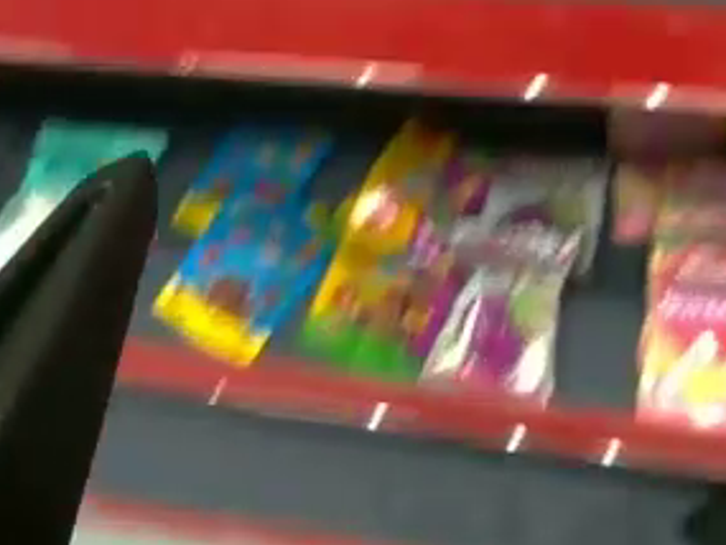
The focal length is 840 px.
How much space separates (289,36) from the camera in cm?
37.2

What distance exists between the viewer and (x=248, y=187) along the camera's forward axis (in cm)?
80.2

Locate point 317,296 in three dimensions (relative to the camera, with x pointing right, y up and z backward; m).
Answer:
(-0.038, -0.021, -0.741)

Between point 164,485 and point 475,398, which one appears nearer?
point 475,398

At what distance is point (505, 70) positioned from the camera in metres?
0.35

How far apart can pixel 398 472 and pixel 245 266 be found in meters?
0.43

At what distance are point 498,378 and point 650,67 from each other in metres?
0.39

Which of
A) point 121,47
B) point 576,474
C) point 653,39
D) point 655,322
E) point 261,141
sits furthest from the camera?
point 576,474

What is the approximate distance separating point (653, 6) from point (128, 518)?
99.1 centimetres

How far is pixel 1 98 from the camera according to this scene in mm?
973

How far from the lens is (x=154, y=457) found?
1145 millimetres

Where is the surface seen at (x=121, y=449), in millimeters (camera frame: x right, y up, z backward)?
(-316, -234, -1151)

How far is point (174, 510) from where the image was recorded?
1.11m

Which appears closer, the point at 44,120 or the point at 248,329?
the point at 248,329

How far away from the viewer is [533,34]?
33.7cm

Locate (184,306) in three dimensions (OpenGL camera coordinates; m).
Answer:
(-0.157, -0.031, -0.767)

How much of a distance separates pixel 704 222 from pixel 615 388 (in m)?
0.16

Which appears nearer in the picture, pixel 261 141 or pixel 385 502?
pixel 261 141

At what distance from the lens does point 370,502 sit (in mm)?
1068

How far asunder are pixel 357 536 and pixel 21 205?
0.55 meters

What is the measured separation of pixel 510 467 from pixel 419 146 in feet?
1.49

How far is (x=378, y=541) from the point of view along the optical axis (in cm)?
105.0

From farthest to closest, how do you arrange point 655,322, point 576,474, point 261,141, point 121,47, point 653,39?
point 576,474
point 261,141
point 655,322
point 121,47
point 653,39
